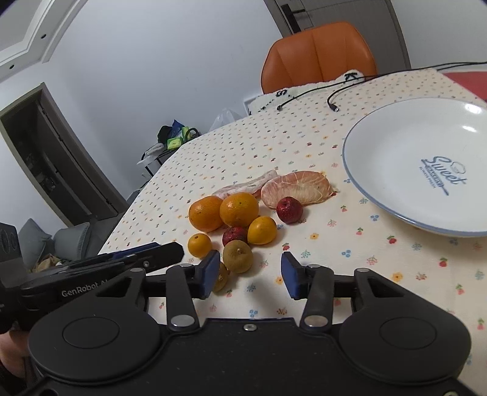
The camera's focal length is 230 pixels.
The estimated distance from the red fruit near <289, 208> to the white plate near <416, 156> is 146 mm.
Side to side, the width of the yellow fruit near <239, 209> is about 39 mm.
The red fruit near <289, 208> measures 25 mm across.
